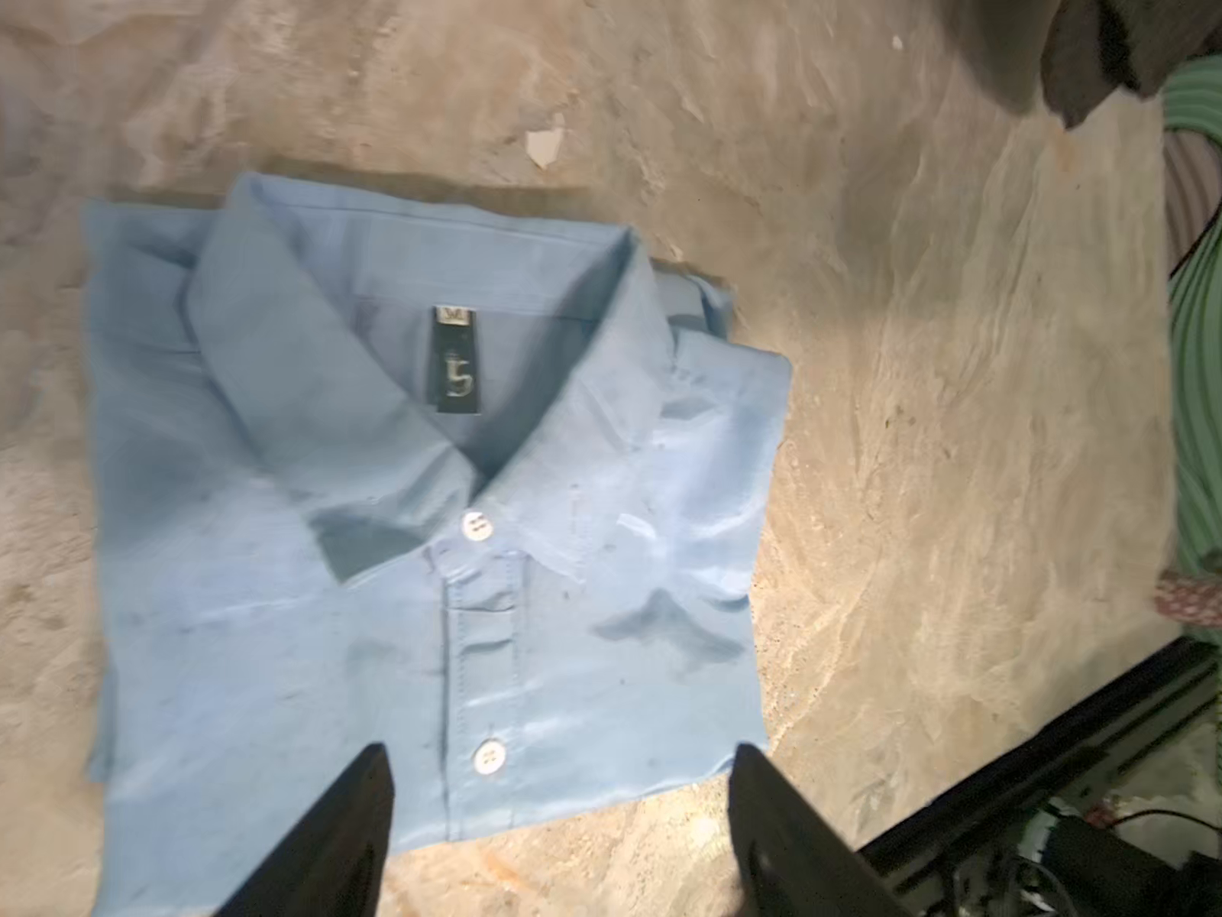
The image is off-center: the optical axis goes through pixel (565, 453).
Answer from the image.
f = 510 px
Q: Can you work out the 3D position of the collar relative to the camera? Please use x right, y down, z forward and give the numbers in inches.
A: -2.3, 0.2, 6.9
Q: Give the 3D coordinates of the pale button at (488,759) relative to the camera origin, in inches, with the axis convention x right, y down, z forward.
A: -1.0, 3.9, 7.4
